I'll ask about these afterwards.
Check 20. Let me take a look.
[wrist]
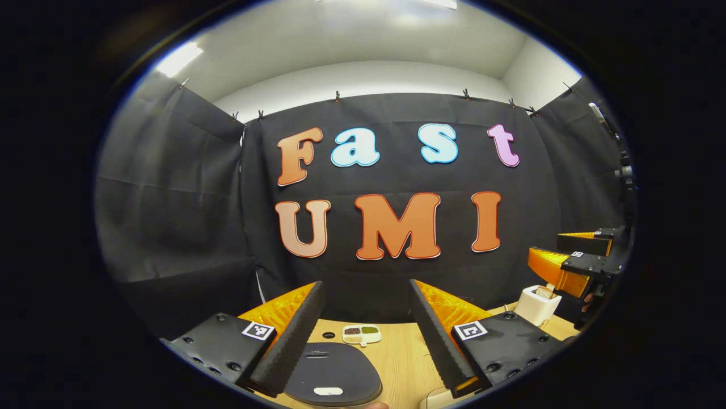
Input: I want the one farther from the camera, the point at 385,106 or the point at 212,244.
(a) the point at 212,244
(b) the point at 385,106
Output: b
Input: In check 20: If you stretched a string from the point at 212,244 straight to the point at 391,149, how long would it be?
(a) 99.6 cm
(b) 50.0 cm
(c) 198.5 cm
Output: a
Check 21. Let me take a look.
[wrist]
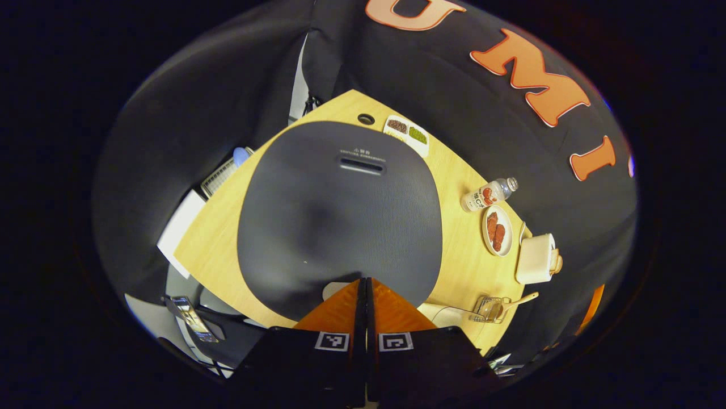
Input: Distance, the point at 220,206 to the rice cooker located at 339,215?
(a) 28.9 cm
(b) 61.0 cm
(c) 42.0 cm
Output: a
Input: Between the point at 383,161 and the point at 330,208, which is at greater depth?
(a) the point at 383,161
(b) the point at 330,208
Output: a
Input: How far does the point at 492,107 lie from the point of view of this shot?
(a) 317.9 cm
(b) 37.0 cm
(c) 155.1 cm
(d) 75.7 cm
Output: b
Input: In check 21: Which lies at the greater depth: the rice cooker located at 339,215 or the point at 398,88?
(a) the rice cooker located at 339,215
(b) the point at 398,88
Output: b
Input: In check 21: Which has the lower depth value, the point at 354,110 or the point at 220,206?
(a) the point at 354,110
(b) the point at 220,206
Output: b
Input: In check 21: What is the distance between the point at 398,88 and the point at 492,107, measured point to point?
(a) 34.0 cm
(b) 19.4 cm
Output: a
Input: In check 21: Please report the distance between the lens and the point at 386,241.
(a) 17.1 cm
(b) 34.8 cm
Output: a
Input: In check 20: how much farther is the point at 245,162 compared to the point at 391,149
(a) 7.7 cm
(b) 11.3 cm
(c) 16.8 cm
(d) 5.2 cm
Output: c
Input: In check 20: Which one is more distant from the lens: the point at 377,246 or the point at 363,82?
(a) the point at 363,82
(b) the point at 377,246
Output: a
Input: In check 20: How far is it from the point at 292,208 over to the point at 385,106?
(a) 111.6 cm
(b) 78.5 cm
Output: b
